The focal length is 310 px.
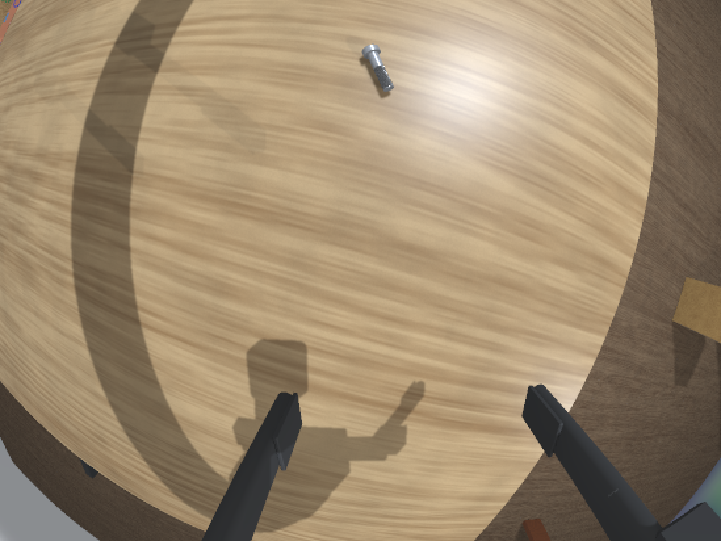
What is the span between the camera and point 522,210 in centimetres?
14.8

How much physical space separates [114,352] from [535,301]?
294 mm

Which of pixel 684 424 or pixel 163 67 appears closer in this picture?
pixel 163 67

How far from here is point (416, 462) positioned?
0.18m

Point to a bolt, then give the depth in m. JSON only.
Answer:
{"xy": [377, 66], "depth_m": 0.132}

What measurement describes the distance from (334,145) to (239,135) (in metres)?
0.05

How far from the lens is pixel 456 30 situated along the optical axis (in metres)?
0.13

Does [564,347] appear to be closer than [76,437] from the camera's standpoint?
Yes

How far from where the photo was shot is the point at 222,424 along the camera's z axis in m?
0.18

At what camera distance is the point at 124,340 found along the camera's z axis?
17.5 cm

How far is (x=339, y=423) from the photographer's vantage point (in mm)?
175

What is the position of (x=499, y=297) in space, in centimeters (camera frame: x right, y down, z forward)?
(7.7, 1.4, 15.6)

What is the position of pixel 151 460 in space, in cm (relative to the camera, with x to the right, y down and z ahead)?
(-19.5, 16.8, 19.6)

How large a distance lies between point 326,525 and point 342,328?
0.19 m

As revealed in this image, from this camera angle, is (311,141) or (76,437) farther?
(76,437)

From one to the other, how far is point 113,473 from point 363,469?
29.5 centimetres

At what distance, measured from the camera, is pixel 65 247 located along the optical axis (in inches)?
6.53

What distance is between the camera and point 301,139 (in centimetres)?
14.8
